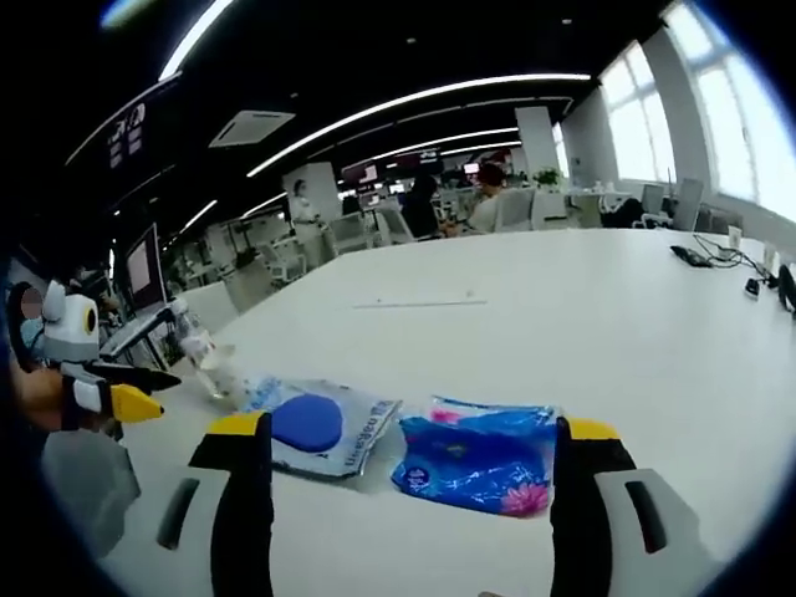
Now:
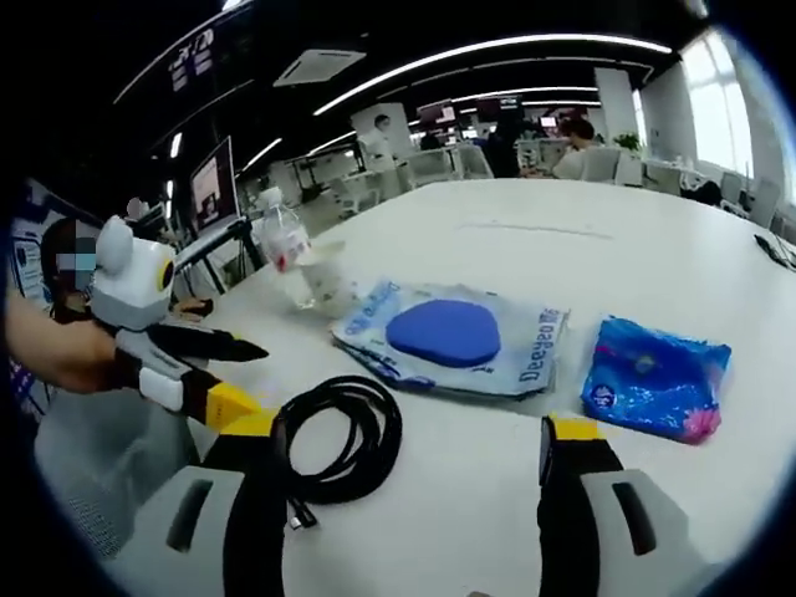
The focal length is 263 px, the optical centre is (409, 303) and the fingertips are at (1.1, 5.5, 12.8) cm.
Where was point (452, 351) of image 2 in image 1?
[304, 439]
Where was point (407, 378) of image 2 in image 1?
[273, 461]
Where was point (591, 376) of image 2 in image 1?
[404, 460]
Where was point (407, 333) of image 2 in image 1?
[278, 424]
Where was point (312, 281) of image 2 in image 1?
[213, 381]
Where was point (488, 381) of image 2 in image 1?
[323, 464]
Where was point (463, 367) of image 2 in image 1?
[311, 452]
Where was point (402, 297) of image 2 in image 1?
[282, 392]
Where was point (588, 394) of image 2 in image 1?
[402, 476]
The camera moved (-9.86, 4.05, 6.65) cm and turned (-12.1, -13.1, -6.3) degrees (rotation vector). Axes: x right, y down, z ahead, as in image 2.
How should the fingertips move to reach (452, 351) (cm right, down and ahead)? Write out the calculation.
In image 1: (304, 439)
Lens distortion: too large to triangulate
Depth: about 21.2 cm
Right of the camera = (x - centre x) * depth / focal length = (452 - 409) * 21.2 / 263 = 3.5 cm
Down from the camera = (y - centre y) * depth / focal length = (351 - 303) * 21.2 / 263 = 3.9 cm
From the fingertips = (right, down, depth) - fingertips = (3.5, 3.9, 21.2) - (1.1, 5.5, 12.8) = (2.4, -1.6, 8.4) cm
Between the fingers? no
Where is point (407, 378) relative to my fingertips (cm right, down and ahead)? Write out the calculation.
In image 1: (273, 461)
Lens distortion: too large to triangulate
Depth: about 19.9 cm
Right of the camera: about -0.2 cm
Down from the camera: about 5.9 cm
From the fingertips = (right, down, depth) - fingertips = (-0.2, 5.9, 19.9) - (1.1, 5.5, 12.8) = (-1.3, 0.4, 7.1) cm
Between the fingers? no
